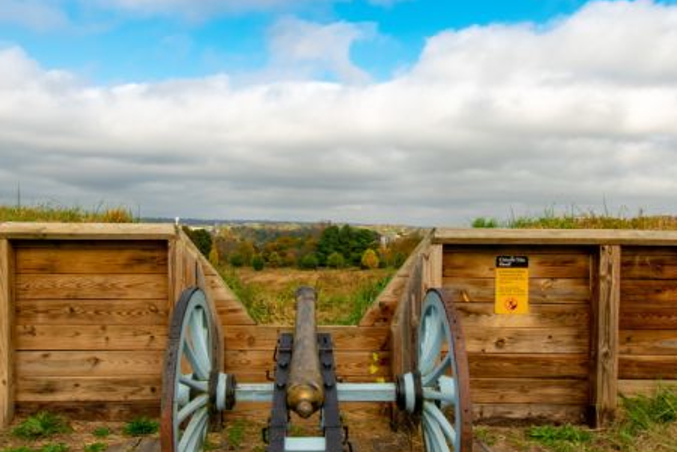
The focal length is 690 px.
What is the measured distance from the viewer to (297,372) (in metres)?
4.00

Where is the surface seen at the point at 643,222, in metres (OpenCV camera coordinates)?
(3.05, -0.04, 7.12)

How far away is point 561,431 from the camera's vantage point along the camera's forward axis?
6007 mm

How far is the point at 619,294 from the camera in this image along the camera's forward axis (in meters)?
6.20

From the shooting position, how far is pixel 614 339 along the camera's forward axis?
6.10 m

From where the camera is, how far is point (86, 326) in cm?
596

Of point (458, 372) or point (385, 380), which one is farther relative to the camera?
point (385, 380)

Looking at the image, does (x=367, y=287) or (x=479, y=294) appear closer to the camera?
(x=479, y=294)

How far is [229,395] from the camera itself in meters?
4.70

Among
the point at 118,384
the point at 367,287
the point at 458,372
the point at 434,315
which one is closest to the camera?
the point at 458,372

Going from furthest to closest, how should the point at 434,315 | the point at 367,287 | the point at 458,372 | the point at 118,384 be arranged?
1. the point at 367,287
2. the point at 118,384
3. the point at 434,315
4. the point at 458,372

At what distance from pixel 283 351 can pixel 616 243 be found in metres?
3.13

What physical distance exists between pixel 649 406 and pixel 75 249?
17.0ft

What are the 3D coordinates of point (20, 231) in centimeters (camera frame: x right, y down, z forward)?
(-272, 5, 572)

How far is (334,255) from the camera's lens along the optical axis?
10.3m

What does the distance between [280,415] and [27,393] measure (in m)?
3.14

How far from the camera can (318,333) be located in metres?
5.30

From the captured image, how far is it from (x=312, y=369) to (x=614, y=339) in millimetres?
3265

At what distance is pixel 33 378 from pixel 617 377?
514 centimetres

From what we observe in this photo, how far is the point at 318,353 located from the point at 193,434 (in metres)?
1.00

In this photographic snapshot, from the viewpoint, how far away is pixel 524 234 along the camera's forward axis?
6102 mm

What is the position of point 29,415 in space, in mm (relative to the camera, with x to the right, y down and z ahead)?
(-2712, 1654, 5920)
